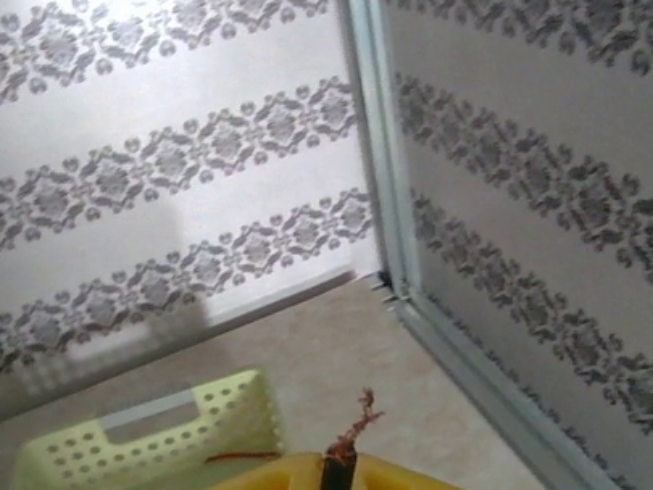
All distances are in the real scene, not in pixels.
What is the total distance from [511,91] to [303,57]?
0.241 m

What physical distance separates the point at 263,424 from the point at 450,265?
0.263m

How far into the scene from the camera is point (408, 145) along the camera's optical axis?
26.46 inches

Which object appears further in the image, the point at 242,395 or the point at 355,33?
the point at 355,33

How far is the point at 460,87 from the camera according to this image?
0.537m

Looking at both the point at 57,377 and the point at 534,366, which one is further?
the point at 57,377

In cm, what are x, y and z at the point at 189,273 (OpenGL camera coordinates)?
(-15.1, -3.1, -69.7)

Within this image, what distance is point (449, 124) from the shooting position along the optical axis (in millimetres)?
577

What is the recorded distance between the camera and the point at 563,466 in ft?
1.709

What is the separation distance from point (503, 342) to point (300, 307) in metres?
0.230

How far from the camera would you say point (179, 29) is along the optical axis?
1.900 ft

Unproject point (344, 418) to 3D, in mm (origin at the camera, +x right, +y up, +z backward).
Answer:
(16, -158, -581)

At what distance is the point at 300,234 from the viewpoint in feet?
2.394

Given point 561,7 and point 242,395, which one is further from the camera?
point 242,395

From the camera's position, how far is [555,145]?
449 mm

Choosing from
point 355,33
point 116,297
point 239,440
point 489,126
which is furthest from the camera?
point 116,297

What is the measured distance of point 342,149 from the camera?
700 mm

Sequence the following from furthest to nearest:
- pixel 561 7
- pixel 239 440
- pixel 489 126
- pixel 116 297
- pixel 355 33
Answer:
pixel 116 297 → pixel 355 33 → pixel 239 440 → pixel 489 126 → pixel 561 7

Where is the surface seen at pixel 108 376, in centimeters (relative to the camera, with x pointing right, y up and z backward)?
(-24.6, -14.8, -71.3)

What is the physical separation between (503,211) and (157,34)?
348 mm

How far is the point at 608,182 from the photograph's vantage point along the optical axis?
16.25 inches

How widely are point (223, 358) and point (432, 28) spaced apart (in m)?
0.392

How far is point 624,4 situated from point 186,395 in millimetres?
421
